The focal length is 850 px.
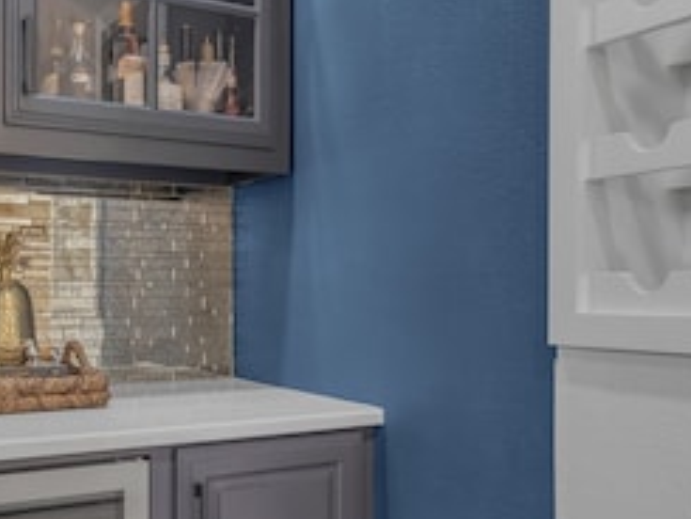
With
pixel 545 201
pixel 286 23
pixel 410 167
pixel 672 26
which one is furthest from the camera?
pixel 286 23

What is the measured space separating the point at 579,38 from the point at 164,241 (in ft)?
3.91

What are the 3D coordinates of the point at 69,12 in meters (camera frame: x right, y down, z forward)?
(-0.59, -0.52, 1.75)

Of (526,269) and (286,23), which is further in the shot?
(286,23)

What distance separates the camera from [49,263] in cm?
196

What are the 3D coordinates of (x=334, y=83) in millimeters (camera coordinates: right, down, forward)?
(-37, -383, 1903)

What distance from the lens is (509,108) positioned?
1.49 metres

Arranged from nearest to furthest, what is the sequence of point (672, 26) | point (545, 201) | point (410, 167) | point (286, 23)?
1. point (672, 26)
2. point (545, 201)
3. point (410, 167)
4. point (286, 23)

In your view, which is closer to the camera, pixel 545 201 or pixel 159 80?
pixel 545 201

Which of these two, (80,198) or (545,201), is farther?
(80,198)

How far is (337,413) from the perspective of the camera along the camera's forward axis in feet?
5.50

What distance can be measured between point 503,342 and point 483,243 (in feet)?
0.57

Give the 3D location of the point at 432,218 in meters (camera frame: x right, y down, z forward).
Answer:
(0.15, -0.07, 1.63)

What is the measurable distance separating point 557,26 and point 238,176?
0.96 metres

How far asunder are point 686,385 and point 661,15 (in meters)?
0.48

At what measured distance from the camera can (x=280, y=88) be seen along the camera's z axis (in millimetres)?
2000

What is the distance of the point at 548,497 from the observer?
4.58 ft

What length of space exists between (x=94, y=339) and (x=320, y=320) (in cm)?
57

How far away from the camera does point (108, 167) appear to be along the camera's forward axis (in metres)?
1.92

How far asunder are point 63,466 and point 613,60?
1.05m

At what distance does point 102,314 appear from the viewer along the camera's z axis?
204cm

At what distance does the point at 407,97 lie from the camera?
170cm

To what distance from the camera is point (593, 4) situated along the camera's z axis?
1.31 metres
